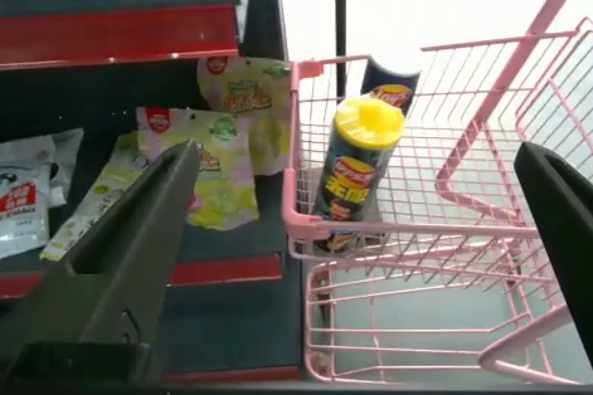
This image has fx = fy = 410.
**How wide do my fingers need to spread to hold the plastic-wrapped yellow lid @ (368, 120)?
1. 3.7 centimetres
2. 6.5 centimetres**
2

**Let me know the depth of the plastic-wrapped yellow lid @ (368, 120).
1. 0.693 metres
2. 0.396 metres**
2

